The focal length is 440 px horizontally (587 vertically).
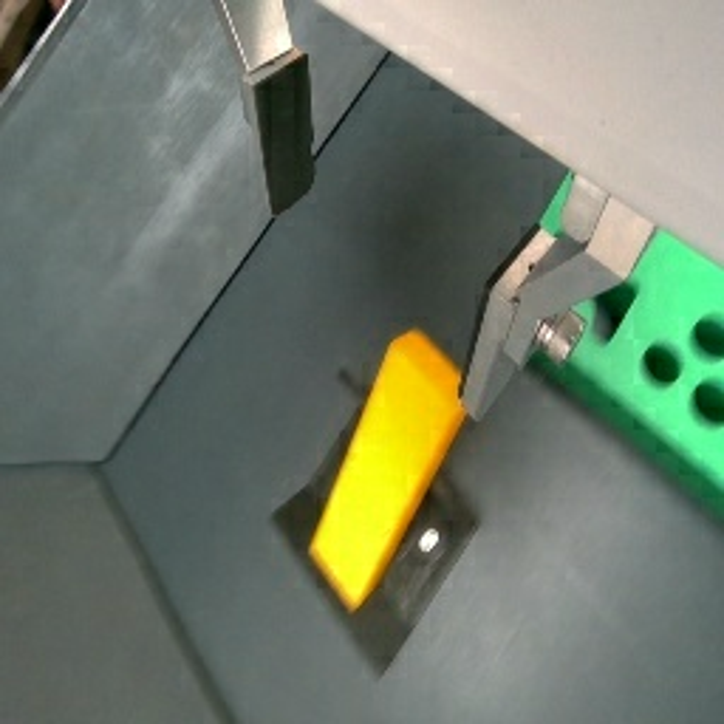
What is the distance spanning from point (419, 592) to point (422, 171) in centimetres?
27.7

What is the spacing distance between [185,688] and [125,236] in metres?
0.30

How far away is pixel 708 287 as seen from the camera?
0.28 m

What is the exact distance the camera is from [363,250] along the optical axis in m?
0.41

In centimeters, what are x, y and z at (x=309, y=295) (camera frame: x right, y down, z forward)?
(-4.2, -4.7, 41.9)

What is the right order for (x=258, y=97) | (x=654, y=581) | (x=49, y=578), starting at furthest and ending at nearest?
(x=49, y=578)
(x=654, y=581)
(x=258, y=97)

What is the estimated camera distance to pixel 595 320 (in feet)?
1.12

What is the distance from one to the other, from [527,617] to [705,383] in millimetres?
168

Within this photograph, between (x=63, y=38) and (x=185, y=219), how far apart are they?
0.14 m

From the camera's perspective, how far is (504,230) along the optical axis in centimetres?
37.9

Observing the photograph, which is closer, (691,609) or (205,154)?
(691,609)

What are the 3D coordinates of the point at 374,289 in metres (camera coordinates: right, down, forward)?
(0.019, -0.049, 0.402)

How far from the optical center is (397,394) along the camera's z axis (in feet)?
0.86

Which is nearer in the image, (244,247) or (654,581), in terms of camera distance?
(654,581)

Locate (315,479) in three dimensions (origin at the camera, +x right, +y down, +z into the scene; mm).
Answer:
(-33, 75, 374)

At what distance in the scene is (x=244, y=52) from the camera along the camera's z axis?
0.395ft

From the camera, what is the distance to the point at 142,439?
17.33 inches

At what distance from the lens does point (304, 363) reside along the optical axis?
0.41 m

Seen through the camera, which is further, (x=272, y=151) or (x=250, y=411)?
(x=250, y=411)

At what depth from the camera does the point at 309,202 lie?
440mm

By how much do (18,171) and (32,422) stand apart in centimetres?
17.3

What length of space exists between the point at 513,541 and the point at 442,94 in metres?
0.31

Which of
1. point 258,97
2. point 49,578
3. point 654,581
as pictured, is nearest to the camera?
point 258,97
